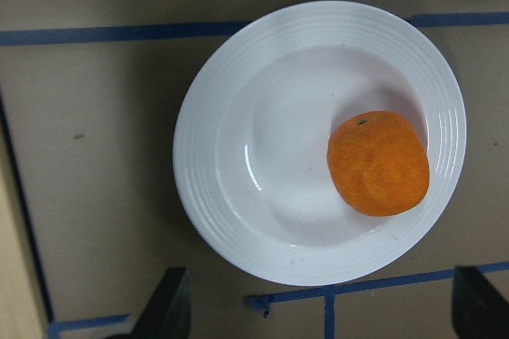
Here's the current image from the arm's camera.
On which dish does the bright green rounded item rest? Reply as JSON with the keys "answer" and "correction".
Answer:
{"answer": "a white round plate", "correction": "The rounded item is orange, not bright green."}
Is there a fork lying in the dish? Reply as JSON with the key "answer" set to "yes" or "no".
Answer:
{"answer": "no"}
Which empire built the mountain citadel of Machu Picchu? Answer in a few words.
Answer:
The Inca Empire
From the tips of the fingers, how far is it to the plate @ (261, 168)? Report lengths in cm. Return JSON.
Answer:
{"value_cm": 20.1}
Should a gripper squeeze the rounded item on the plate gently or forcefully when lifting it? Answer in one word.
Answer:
Gently
